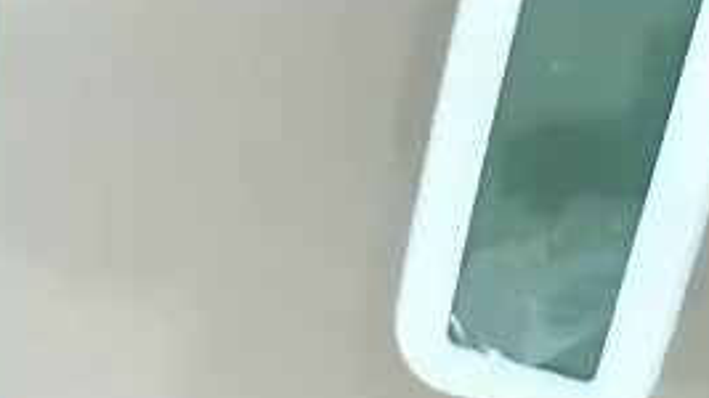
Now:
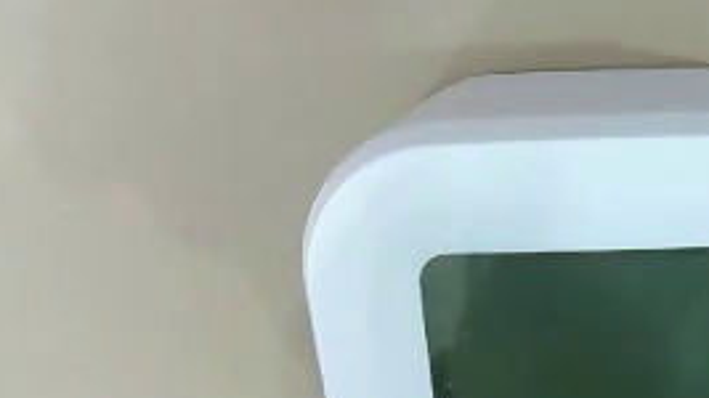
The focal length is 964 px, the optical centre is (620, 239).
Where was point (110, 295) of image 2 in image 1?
out of view
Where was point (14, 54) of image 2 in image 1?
out of view
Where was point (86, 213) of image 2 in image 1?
out of view
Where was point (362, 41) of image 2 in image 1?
out of view
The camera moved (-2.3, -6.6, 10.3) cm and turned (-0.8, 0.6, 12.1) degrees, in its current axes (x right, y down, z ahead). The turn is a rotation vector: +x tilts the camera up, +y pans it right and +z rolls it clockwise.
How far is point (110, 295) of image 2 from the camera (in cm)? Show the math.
In image 1: out of view, so can't triangulate
Depth by eye: about 16.0 cm
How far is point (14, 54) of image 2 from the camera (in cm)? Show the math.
In image 1: out of view, so can't triangulate
Depth by eye: about 14.4 cm
